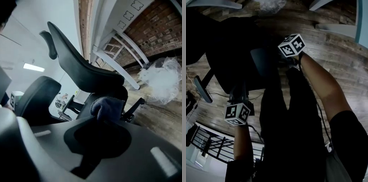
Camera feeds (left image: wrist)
please estimate depth for the surface at (125,80)
Tell me briefly.
It's 0.895 m away.
Which is nearer in depth, the surface at (64,108) or the surface at (82,60)? Tell me briefly.
The surface at (82,60), it seems.
What depth would a depth sensor at the camera report for the surface at (69,113)? Tell me briefly.
About 3.701 m.
Which lies at the greater depth: the surface at (93,60) or the surface at (63,77)? Tell me briefly.
The farther one is the surface at (63,77).
Could you estimate how far the surface at (75,85) is from the camera? Tell me briefly.
It's 3.206 m away.
If I drew a straight line from the surface at (69,113) to the surface at (64,108), how long would it be? Tell me briefly.
It comes to 3.679 m.
